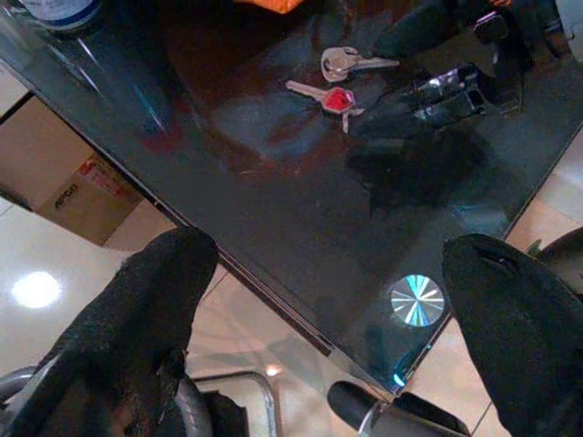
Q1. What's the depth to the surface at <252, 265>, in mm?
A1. about 222mm

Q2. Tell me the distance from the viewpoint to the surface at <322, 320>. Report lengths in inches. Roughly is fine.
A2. about 8in

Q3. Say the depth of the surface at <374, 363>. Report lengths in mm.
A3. about 207mm

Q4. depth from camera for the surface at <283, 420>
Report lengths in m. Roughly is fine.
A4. about 0.70m

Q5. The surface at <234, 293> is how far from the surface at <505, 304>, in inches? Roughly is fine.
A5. about 30in

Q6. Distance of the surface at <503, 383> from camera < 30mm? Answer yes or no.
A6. no

